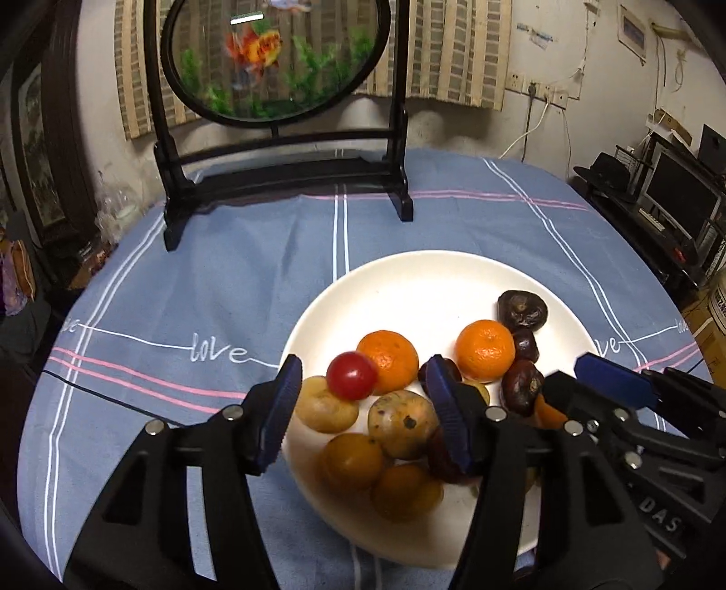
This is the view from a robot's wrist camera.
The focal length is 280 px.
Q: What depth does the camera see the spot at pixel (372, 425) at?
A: 147 millimeters
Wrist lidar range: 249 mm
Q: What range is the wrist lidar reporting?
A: The wrist lidar is reporting 249 mm.
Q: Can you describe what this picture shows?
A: A black gripper reaches over a white dish of assorted fruit on a cloth-covered table, with a goldfish decoration in a dark stand behind it.
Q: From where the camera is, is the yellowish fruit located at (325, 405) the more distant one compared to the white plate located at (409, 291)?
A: no
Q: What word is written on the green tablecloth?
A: The tablecloth is blue rather than green, and the word on it is "love".
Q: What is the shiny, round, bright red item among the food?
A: A small tomato
